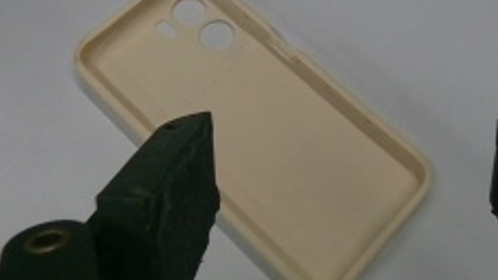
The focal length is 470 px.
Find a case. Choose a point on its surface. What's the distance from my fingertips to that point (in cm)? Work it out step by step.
Where the fingertips would meet: at (350, 143), depth ≈ 11.2 cm
Case: at (255, 126), depth ≈ 22.2 cm
Forward = object depth − fingertip depth = 22.2 − 11.2 = 11.0 cm
Right of the fingertips ≈ -3.6 cm
Down from the fingertips ≈ -0.2 cm
Distance = √(forward² + right² + down²) = √(11.0² + (-3.6)² + (-0.2)²) = 11.6 cm
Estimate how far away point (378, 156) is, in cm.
22.0
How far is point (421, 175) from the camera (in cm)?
21.4
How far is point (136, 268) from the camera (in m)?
0.06
